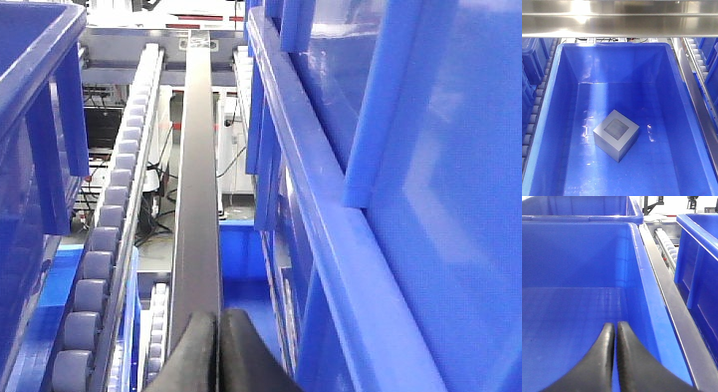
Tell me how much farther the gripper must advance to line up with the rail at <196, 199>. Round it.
15 inches

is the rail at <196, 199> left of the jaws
yep

